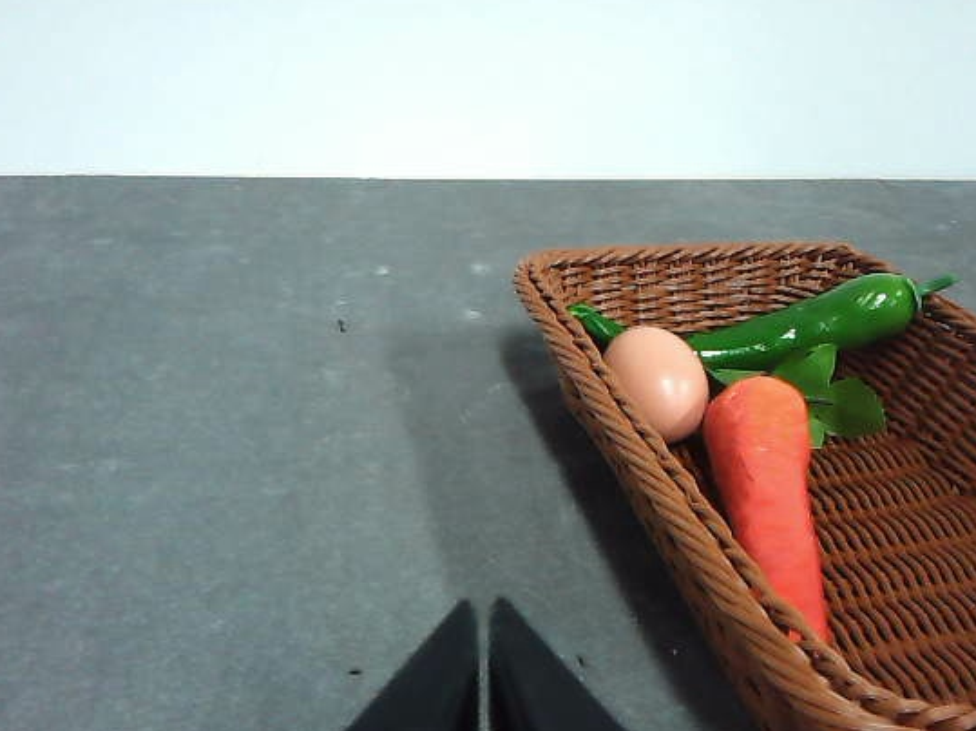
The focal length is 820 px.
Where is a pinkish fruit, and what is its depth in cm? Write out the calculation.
Pixel: (656, 380)
Endpoints: (629, 328), (696, 428)
Size in the image = sqrt((696 - 629)**2 + (428 - 328)**2) = 120 px
Actual size ~ 5.4 cm
Distance = focal length * actual size / size in the image = 820 * 5.4 / 120 = 36.9 cm
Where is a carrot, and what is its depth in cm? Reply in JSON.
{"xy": [765, 487], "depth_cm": 29.0}
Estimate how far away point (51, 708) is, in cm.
24.8
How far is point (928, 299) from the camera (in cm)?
38.7
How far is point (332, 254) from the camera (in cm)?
56.1
